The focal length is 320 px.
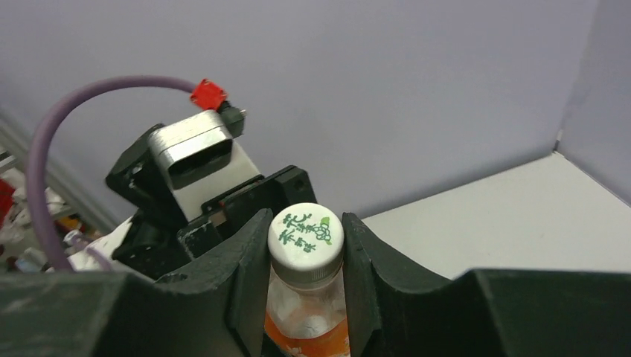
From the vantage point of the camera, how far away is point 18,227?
2.061 m

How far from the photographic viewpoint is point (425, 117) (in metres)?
0.665

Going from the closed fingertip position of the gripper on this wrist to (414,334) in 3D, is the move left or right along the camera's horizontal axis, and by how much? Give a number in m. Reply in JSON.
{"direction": "right", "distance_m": 0.020}

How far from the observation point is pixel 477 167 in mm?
792

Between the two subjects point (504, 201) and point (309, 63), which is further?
point (504, 201)

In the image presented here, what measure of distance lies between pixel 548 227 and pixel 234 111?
0.730m

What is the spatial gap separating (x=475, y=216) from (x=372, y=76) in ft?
1.336

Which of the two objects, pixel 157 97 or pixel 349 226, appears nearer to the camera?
pixel 349 226

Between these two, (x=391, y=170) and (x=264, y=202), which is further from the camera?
(x=391, y=170)

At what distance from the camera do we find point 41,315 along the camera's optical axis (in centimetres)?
3.1

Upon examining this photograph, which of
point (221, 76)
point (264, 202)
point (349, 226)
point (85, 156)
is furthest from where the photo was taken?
point (85, 156)

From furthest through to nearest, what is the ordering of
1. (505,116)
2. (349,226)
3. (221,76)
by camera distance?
(505,116) → (221,76) → (349,226)

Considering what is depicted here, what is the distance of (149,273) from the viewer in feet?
1.045

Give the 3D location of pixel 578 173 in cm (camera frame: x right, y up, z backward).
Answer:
(61.6, 1.0, -74.0)

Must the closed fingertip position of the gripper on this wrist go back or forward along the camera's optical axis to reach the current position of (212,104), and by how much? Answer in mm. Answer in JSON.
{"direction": "forward", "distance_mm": 55}

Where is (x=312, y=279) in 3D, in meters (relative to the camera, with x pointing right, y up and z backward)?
(0.000, -0.037, -0.118)

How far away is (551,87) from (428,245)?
0.427 m

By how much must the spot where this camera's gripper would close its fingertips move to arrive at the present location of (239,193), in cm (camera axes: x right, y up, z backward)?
(-4.6, 0.8, -6.4)

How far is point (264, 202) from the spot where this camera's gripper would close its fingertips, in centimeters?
7.9

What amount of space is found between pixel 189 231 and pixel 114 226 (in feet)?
1.934

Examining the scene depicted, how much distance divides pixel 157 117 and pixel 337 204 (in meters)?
0.429

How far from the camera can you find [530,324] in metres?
0.030

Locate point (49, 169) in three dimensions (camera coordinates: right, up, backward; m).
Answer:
(-0.463, 0.016, -0.560)

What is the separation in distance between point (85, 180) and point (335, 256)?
65.7 cm

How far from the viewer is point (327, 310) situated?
138 mm

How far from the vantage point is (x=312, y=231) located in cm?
12.3

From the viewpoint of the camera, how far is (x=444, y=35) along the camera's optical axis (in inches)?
22.12
